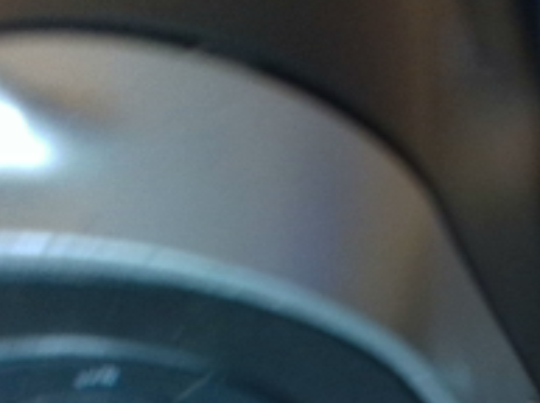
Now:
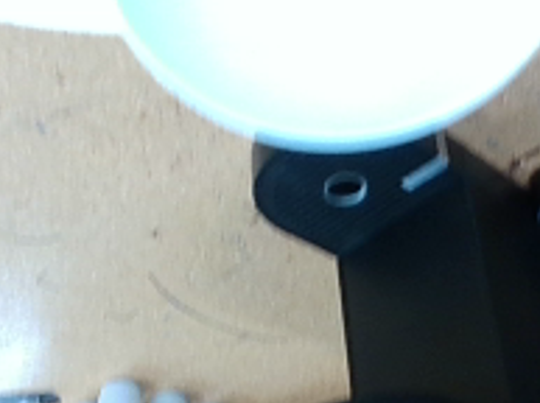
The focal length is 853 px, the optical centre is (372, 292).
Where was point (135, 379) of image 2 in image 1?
out of view
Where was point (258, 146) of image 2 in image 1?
out of view
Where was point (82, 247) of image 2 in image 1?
out of view
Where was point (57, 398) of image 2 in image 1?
out of view
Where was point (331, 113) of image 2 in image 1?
out of view
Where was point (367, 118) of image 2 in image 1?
out of view
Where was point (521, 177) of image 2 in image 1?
out of view
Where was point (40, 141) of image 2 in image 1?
out of view
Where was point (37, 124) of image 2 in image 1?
out of view
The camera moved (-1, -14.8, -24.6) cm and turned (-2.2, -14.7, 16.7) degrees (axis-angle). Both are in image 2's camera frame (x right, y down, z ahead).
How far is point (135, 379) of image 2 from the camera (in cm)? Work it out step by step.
Same point in image 1: out of view, so can't triangulate
Depth ≈ 80.2 cm
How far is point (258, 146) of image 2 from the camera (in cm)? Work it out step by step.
Same point in image 1: out of view, so can't triangulate
Depth ≈ 52.9 cm
